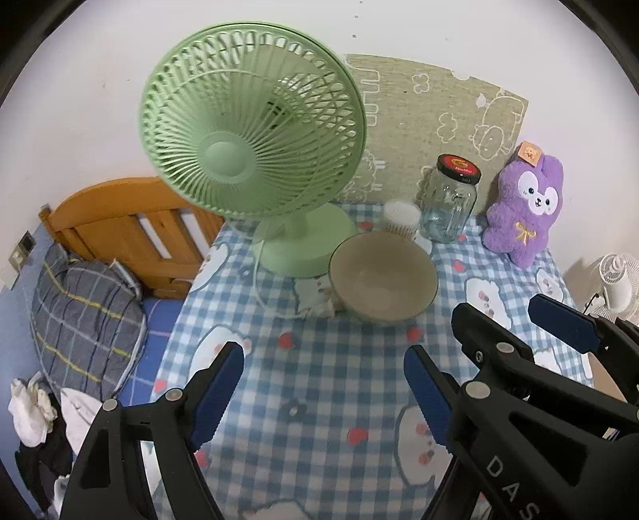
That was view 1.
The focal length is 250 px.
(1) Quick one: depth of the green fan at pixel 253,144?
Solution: around 159 mm
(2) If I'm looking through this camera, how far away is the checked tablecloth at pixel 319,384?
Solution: around 264 mm
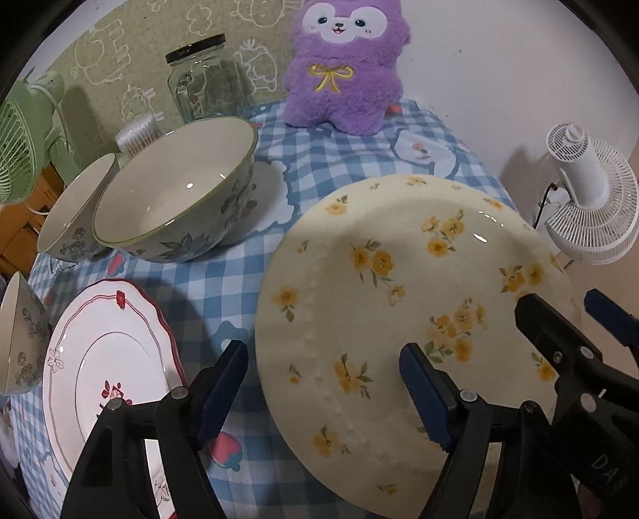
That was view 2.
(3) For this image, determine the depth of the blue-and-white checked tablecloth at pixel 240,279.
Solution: around 158 mm
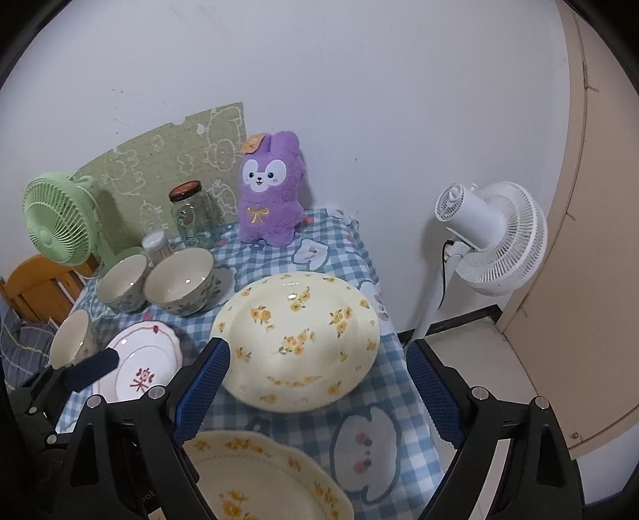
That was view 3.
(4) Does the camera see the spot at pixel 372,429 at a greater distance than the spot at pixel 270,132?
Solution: no
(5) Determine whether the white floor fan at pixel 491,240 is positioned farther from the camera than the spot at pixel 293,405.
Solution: yes
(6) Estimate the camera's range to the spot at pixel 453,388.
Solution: around 72 mm
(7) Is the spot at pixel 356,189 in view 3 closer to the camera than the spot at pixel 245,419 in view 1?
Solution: no
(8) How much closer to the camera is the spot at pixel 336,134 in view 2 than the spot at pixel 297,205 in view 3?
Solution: 215 mm
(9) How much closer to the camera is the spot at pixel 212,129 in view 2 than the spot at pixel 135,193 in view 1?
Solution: 277 mm
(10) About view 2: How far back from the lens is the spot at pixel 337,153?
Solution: around 215 mm
